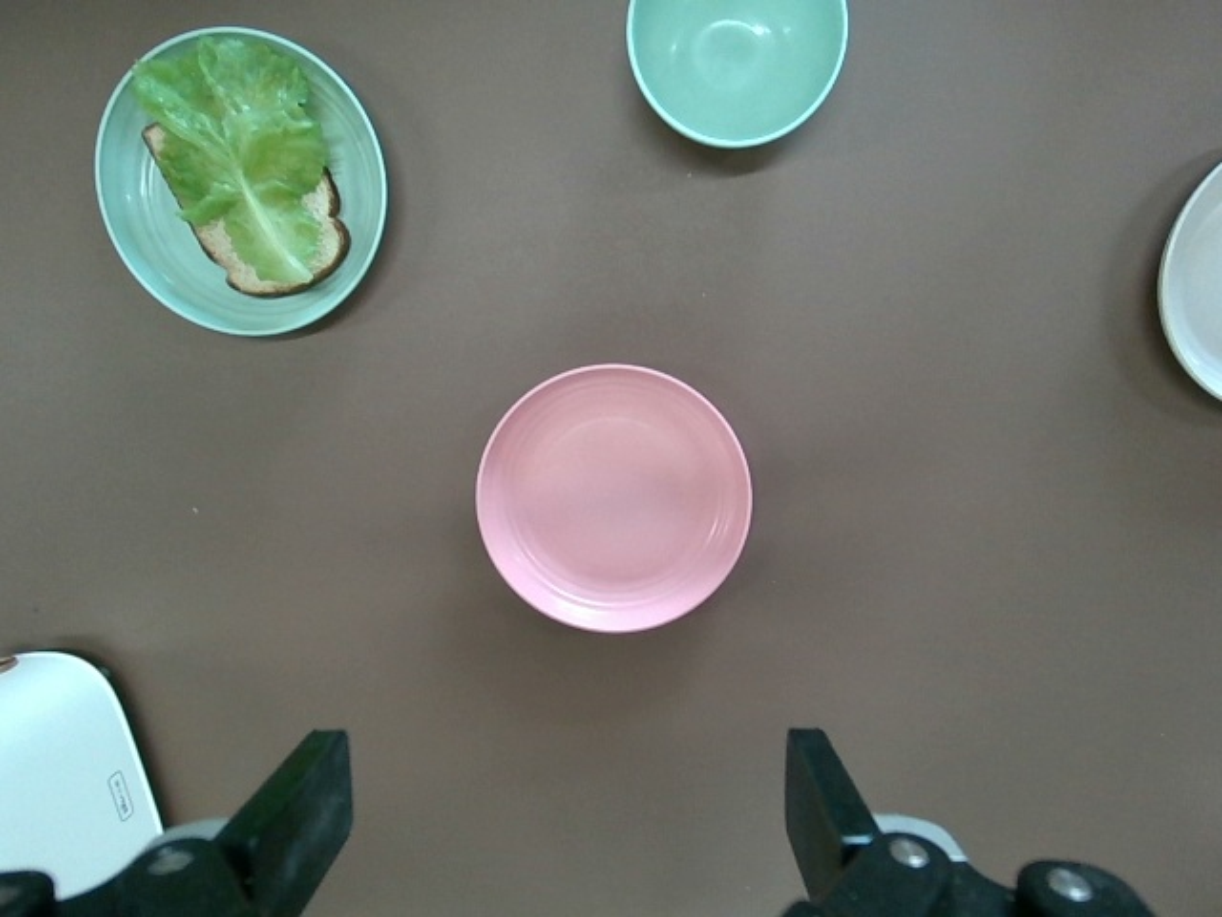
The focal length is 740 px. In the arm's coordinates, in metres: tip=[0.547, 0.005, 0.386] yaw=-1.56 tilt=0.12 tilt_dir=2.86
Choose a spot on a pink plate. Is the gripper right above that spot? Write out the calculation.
Pink plate: at (613, 488)
Going straight down, the gripper lands at: (621, 442)
Offset right in the picture ≈ -0.006 m
Offset up in the picture ≈ -0.034 m
Picture right, in the arm's axes = (cos(yaw), sin(yaw)) = (cos(-1.56), sin(-1.56)) = (0.011, -1.000)
Picture up, in the arm's axes = (-sin(yaw), cos(yaw)) = (1.000, 0.011)
Move = offset right × picture right + offset up × picture up = -0.006 × (0.011, -1.000) + (-0.034) × (1.000, 0.011) = (-0.034, 0.006) m
Target = tip + move = (0.547, 0.005) + (-0.034, 0.006) = (0.513, 0.011) m
Length of the move = √((-0.034)² + 0.006²) = 0.035 m
Lined up (within 0.02 m)? 0.035 ≥ 0.02, so no
